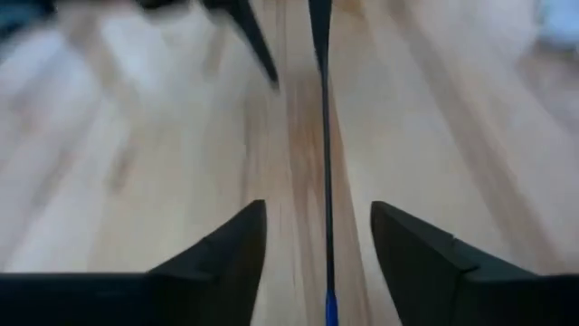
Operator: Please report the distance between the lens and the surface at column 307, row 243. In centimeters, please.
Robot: 14.7 centimeters.
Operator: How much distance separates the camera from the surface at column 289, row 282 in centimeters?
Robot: 13.6 centimeters.
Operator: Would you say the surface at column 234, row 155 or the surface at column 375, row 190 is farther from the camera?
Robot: The surface at column 234, row 155.
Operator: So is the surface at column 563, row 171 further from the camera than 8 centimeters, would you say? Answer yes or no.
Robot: Yes.
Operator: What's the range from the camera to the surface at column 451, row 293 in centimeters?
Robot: 6.1 centimeters.
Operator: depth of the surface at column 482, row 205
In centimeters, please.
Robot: 15.1 centimeters.
